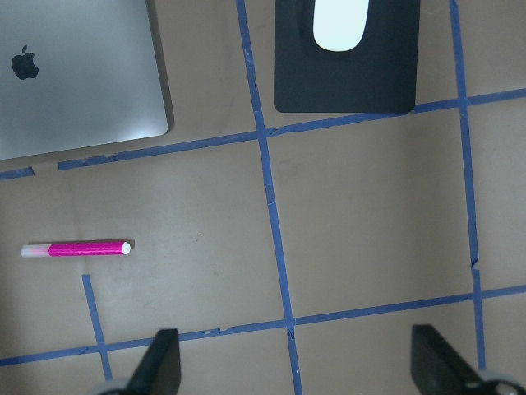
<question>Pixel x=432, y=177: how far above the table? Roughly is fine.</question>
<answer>Relative to the table, the height of pixel x=432, y=177 is 0 cm.</answer>
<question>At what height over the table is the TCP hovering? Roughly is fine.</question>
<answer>The tool tip's height over the table is 31 cm.</answer>
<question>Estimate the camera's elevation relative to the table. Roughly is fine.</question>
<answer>The camera is 46 cm above the table.</answer>
